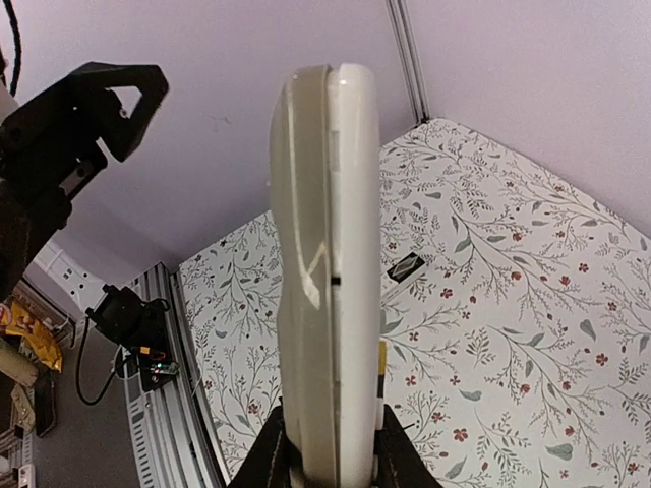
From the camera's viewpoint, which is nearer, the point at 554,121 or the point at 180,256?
the point at 554,121

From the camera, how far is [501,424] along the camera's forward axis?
319mm

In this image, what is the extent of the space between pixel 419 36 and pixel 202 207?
61.3 centimetres

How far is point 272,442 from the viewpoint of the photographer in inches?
2.86

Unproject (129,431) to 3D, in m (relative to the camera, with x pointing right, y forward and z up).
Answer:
(-0.326, 0.450, -0.314)

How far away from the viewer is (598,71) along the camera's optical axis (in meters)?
0.350

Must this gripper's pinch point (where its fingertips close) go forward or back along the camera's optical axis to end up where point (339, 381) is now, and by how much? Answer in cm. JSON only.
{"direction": "back", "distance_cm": 2.8}

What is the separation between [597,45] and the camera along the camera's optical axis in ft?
1.070

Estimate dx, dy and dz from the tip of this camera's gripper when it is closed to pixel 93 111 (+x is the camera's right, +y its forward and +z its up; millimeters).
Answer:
(-139, 69, 129)

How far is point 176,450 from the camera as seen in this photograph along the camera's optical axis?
0.410 m

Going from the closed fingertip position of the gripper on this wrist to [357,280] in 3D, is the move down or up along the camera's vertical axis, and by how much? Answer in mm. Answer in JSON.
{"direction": "up", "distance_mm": 45}

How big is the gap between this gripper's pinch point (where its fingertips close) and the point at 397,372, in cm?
34.6

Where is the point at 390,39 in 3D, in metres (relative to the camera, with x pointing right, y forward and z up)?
(0.144, 0.691, 0.462)

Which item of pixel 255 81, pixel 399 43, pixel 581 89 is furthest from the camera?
pixel 399 43

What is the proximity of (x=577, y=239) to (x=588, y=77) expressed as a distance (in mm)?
248

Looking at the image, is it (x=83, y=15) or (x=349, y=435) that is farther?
(x=83, y=15)

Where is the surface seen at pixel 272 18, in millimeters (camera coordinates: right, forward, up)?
(-105, 563, 426)

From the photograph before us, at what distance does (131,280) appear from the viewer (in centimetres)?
72.0

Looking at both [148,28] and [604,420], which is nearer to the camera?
[604,420]

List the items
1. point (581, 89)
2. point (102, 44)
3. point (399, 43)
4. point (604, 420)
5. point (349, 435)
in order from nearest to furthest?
point (349, 435) → point (604, 420) → point (581, 89) → point (102, 44) → point (399, 43)

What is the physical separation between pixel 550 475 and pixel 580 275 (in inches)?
10.83

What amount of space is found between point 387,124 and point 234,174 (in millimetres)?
389

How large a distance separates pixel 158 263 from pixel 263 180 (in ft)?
1.015

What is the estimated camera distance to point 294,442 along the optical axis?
71mm

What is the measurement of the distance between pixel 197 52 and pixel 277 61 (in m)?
0.158

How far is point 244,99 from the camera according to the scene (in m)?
0.632

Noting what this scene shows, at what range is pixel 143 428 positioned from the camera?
17.63 inches
